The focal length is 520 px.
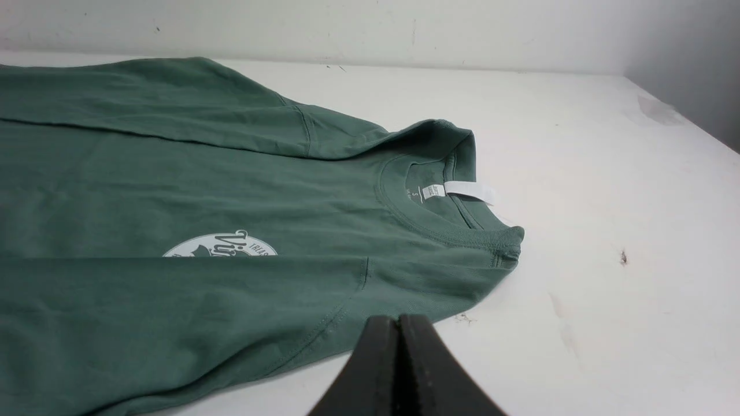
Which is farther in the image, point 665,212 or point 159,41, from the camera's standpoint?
point 159,41

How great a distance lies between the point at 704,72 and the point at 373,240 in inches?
28.47

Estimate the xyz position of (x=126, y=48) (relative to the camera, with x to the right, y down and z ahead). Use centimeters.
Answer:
(-32.4, -21.6, 67.3)

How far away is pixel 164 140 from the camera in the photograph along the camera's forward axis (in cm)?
46.9

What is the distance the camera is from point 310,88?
0.64 meters

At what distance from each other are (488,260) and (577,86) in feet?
1.47

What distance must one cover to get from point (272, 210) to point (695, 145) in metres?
0.47

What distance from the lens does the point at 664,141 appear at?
0.59 meters

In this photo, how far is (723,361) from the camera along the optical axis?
315mm

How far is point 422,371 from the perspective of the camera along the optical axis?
8.9 centimetres

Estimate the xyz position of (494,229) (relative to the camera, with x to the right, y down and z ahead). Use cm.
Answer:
(9.0, 1.0, 41.6)

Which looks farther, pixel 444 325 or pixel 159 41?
pixel 159 41

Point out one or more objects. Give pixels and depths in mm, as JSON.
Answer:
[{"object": "collar", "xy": [456, 231], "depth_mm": 408}]

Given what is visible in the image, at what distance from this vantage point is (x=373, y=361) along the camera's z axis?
9.2 centimetres

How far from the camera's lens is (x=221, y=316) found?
30.5 centimetres

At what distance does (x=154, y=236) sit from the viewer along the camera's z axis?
0.36m

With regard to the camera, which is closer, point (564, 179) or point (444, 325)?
point (444, 325)

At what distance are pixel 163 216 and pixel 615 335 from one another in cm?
31.5
